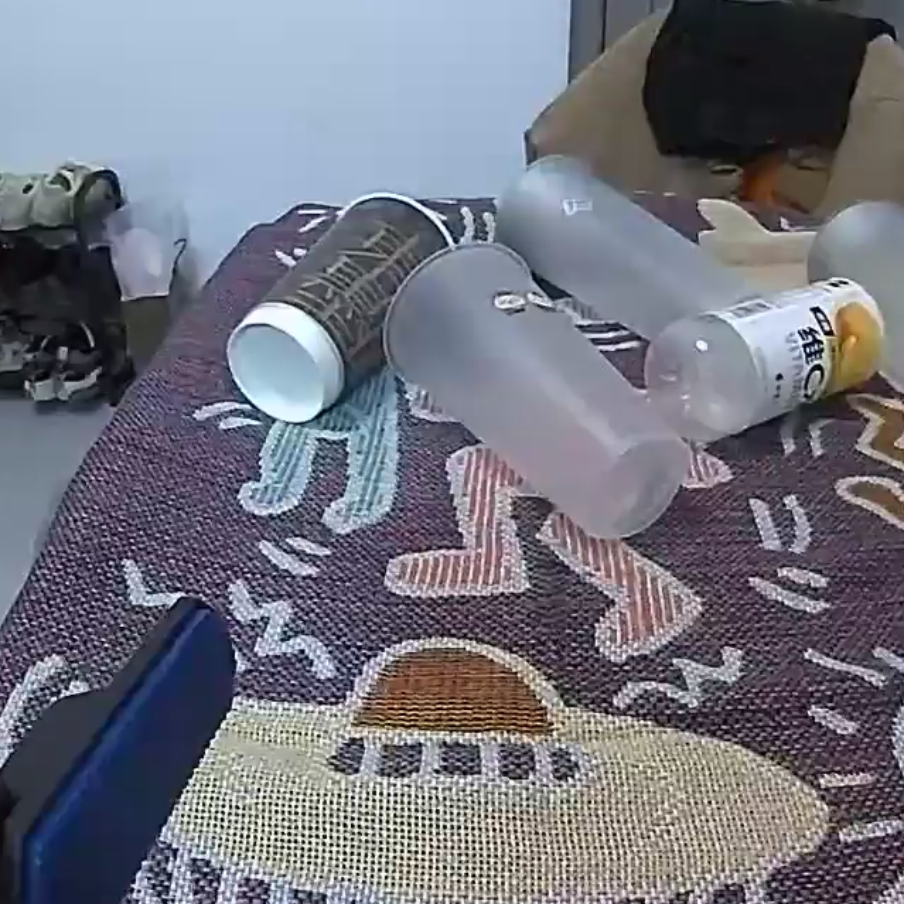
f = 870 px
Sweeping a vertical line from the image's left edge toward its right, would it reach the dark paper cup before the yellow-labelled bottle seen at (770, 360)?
yes
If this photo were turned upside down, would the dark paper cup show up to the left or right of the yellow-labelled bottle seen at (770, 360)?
right
